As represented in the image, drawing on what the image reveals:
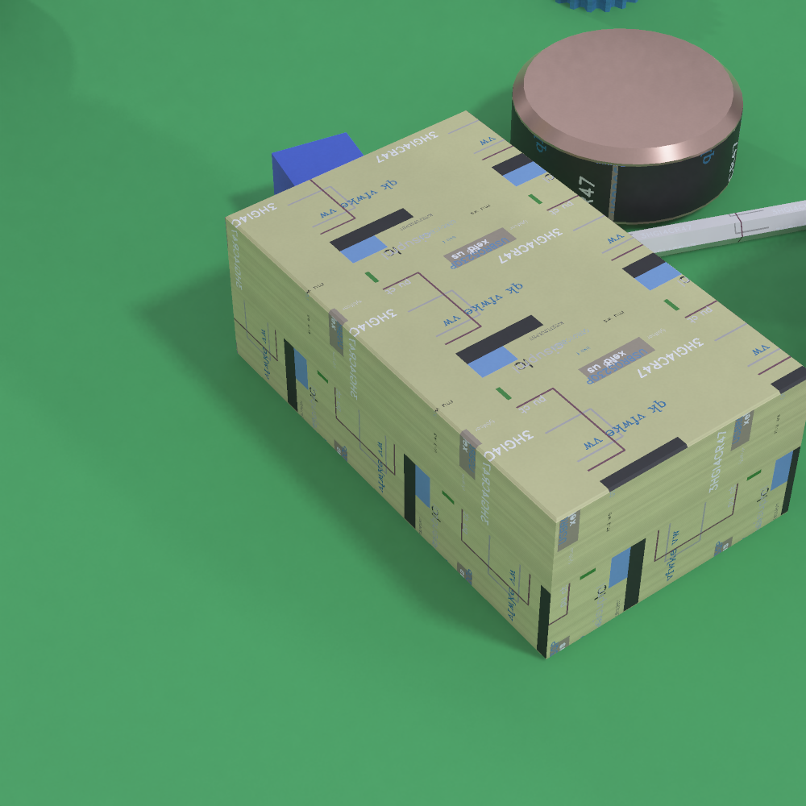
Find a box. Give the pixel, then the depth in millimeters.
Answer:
[516,375], 551 millimeters

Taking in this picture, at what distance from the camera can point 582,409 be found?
21.28 inches

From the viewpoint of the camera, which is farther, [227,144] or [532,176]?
[227,144]

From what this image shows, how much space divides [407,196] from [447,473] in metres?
0.107

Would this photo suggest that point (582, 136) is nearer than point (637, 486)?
No

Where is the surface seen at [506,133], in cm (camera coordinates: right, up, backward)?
(4.0, 10.5, -73.8)

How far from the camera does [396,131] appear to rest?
739 mm

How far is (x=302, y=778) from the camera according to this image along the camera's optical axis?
522mm

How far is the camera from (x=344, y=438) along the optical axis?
602 mm

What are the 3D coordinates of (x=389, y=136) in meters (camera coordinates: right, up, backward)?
(-0.005, 0.103, -0.737)

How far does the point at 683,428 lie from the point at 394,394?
86 mm

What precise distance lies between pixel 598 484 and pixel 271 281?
137 millimetres

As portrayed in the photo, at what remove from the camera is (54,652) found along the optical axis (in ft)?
1.820

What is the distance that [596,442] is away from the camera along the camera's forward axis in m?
0.531

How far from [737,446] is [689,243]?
0.148 m

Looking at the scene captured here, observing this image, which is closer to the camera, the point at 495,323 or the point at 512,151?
the point at 495,323

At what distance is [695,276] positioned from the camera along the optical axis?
26.58 inches

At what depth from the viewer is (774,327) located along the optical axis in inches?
25.80
